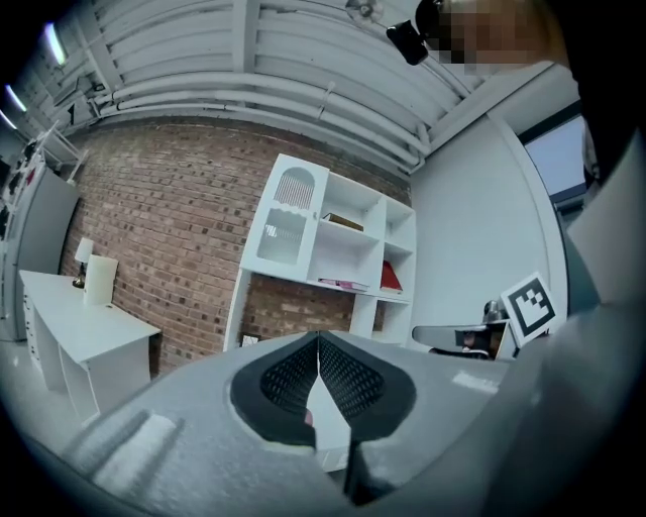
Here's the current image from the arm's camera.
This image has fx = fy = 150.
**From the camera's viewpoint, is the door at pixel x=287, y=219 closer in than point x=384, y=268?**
Yes

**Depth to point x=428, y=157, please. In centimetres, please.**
127.8 cm

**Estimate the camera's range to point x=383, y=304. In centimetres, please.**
110.7 cm

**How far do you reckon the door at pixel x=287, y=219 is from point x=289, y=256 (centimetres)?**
18.1 cm

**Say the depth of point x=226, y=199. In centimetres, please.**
92.9 cm

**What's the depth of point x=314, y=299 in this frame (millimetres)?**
1007 mm

